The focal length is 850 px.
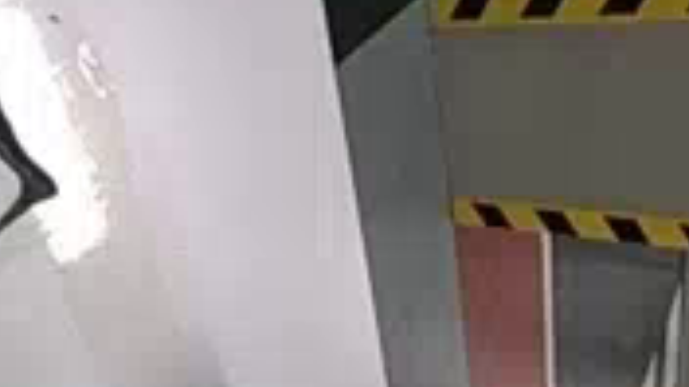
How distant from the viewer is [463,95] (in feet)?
8.16

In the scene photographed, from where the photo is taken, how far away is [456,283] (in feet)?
9.25

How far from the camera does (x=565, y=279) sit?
3.99 m

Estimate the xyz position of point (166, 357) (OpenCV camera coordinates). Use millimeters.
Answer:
(-74, 68, 343)

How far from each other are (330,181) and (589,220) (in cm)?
215.2

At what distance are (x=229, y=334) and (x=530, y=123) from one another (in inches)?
84.39

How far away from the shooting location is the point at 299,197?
0.42 metres

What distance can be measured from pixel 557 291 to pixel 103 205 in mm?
3750

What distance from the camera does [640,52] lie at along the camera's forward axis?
223.4 centimetres

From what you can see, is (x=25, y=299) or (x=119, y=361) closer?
(x=25, y=299)

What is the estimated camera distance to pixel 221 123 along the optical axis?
364mm

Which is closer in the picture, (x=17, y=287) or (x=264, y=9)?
(x=17, y=287)

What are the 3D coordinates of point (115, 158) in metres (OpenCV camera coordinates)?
(-0.085, -0.013, 0.309)

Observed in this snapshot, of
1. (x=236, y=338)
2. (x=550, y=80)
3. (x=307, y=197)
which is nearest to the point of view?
(x=236, y=338)

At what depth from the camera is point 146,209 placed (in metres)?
0.33

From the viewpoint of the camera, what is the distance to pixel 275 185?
40.5cm

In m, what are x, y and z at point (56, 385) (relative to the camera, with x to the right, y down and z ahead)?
(-0.104, 0.069, 0.290)

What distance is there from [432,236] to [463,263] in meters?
0.29

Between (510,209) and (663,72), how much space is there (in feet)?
1.87

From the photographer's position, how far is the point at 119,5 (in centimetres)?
30.5

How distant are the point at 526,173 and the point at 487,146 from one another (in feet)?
0.44

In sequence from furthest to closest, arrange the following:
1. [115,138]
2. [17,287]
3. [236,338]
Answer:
[236,338]
[115,138]
[17,287]

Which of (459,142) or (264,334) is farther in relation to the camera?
(459,142)
